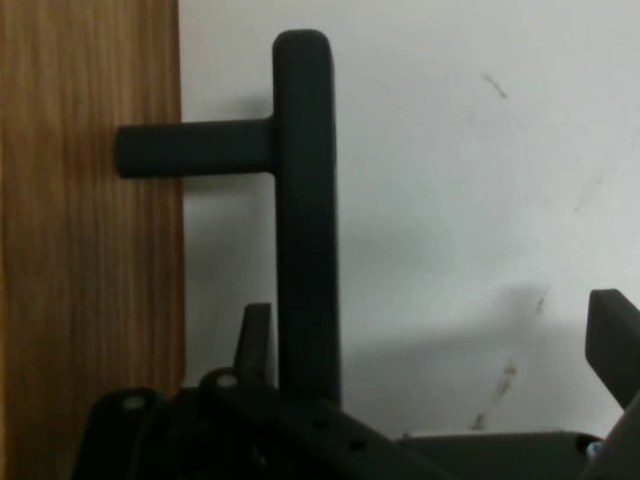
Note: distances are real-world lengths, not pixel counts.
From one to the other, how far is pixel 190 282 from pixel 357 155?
0.068 metres

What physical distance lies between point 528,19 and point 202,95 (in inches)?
4.14

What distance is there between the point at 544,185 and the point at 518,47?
4.3 centimetres

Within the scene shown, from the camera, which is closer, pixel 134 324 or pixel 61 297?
pixel 61 297

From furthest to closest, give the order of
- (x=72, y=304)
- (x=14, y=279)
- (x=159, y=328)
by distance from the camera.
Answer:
(x=159, y=328) > (x=72, y=304) > (x=14, y=279)

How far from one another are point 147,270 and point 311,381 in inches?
2.55

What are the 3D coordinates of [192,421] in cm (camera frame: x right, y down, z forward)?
(-2.4, 3.4, 13.5)

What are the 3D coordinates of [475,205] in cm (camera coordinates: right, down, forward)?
(4.8, -1.1, 22.1)

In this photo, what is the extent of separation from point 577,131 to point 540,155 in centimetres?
1.3

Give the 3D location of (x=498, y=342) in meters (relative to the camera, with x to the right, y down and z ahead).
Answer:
(0.054, 0.031, 0.218)

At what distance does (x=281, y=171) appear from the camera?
0.532 ft

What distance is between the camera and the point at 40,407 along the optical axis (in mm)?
138

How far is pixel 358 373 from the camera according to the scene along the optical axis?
22.3cm

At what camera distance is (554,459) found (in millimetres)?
111

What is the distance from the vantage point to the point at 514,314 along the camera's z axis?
21.8 centimetres

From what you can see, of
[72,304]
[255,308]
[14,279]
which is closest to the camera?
[14,279]

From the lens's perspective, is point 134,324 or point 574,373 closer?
point 134,324

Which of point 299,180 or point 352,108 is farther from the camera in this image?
point 352,108

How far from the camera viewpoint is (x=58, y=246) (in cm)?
14.7

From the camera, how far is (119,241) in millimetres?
178

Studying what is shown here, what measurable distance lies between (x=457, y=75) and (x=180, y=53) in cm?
9.0

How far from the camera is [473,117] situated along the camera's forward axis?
22.2 cm

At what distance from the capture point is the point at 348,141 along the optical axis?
8.91 inches
